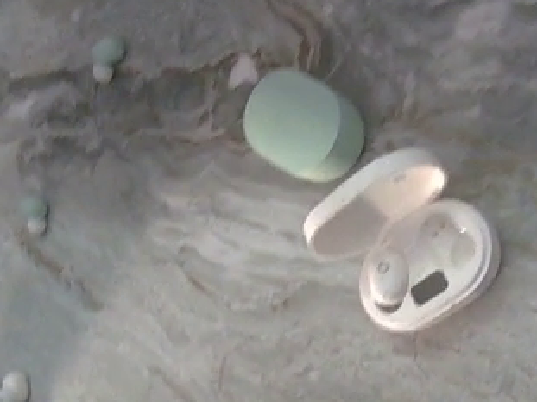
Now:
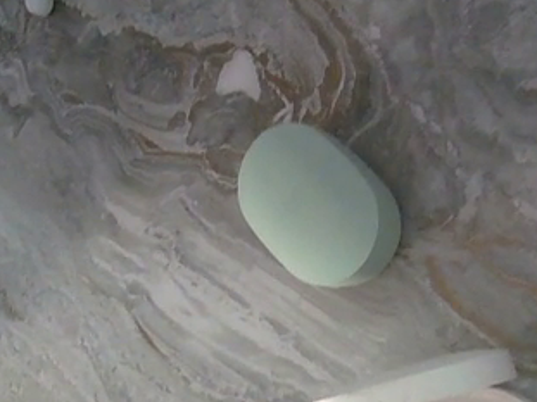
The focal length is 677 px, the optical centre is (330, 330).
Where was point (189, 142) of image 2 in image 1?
[213, 129]
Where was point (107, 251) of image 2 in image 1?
[163, 229]
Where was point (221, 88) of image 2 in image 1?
[232, 84]
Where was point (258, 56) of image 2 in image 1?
[254, 53]
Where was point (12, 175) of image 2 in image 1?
[91, 201]
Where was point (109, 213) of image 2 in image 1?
[162, 201]
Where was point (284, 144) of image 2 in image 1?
[271, 85]
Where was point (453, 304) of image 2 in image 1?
hidden
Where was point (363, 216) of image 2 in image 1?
[329, 111]
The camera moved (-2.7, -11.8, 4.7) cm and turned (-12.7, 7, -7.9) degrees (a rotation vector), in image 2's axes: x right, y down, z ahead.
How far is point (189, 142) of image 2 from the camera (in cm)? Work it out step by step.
Same point in image 1: (213, 129)
Lens distortion: small
Without the rotation = (213, 129) rotated by (12.7, -7, 7.9) degrees = (153, -80)
Shift in y = -80 - 142 = -222 px
Pixels from centre = -80 - 330 = -410 px
Depth = (focal length × move down - pixels from centre × move ahead) / shift = (677 × (-11.8) - (-410) × 4.7) / (-222) = (-7988.6 - (-1927)) / (-222) = -6061.6 / (-222) = 27.3 cm
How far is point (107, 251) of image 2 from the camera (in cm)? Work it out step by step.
Same point in image 1: (163, 229)
Lens distortion: small
Without the rotation = (163, 229) rotated by (12.7, -7, 7.9) degrees = (86, 29)
Shift in y = 29 - 251 = -222 px
Pixels from centre = 29 - 330 = -301 px
Depth = (focal length × move down - pixels from centre × move ahead) / shift = (677 × (-11.8) - (-301) × 4.7) / (-222) = (-7988.6 - (-1414.7)) / (-222) = -6573.9 / (-222) = 29.6 cm
